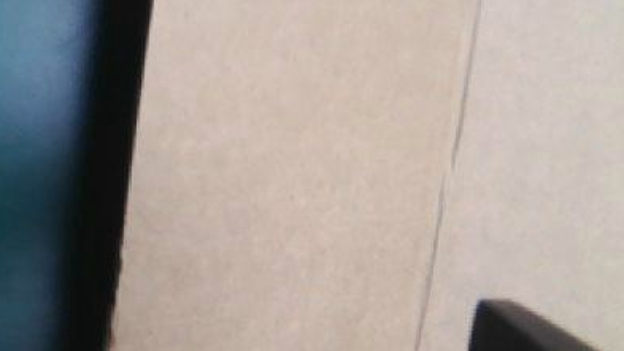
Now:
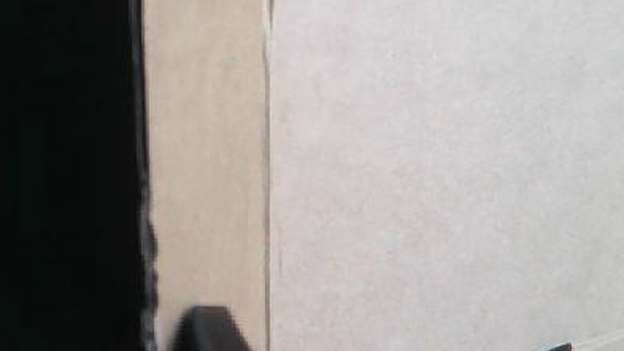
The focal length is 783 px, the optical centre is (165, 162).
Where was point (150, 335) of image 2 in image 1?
on the gripper
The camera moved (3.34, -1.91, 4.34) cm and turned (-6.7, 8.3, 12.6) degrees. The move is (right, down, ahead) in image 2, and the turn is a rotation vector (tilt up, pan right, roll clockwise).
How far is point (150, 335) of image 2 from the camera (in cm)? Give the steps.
Same point in image 1: it moves with the camera, so can't triangulate
Depth by eye ≈ 10.3 cm
